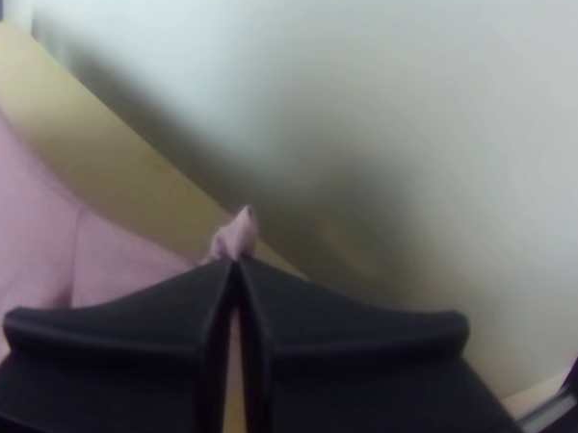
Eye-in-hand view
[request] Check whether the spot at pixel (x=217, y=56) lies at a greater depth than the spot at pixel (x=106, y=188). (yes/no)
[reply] Yes
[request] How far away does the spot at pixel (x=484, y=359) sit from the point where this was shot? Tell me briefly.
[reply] Estimated at 585 mm.
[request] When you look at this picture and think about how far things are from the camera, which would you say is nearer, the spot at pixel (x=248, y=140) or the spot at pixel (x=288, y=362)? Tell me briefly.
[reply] the spot at pixel (x=288, y=362)
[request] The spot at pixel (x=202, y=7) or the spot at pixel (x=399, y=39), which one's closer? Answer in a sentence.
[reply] It's the spot at pixel (x=399, y=39).
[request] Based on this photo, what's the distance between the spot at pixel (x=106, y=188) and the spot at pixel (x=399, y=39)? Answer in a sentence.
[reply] That's roughly 418 mm.
